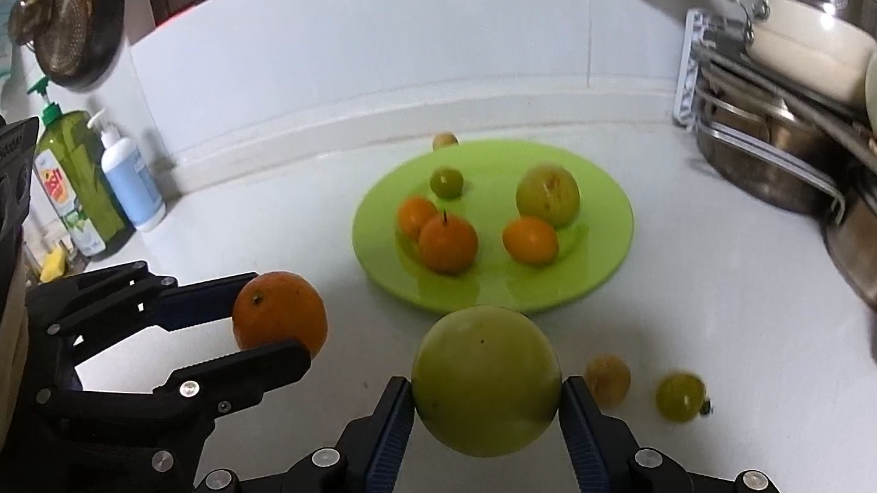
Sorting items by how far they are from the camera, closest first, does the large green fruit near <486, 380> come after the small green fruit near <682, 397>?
no

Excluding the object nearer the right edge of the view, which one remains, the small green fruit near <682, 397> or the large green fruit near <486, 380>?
the large green fruit

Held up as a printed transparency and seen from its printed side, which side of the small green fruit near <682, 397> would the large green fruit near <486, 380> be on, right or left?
left

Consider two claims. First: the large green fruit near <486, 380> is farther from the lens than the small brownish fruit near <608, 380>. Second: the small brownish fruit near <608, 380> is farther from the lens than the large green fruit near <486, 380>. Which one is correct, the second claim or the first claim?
the second claim

